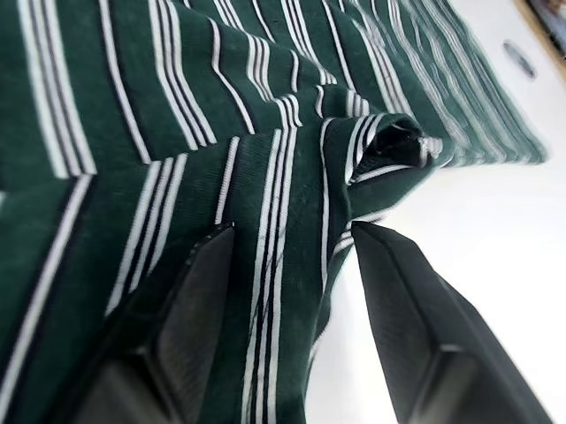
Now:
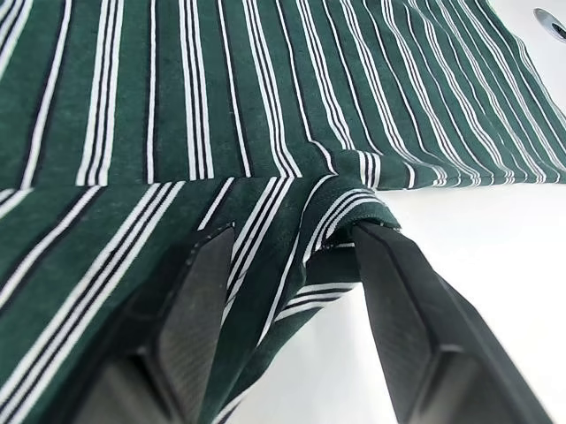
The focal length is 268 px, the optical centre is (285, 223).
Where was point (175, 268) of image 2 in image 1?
on the gripper
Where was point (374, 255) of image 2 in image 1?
on the gripper
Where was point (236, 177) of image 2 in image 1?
moved
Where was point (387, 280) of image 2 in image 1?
on the gripper
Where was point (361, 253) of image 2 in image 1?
on the gripper
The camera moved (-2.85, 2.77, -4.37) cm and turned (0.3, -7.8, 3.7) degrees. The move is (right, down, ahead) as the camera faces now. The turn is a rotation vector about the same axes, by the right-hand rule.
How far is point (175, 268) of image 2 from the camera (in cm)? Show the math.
In image 1: it moves with the camera, so can't triangulate
Depth by eye ≈ 6.6 cm
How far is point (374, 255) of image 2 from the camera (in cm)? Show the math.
In image 1: it moves with the camera, so can't triangulate
Depth by eye ≈ 7.8 cm
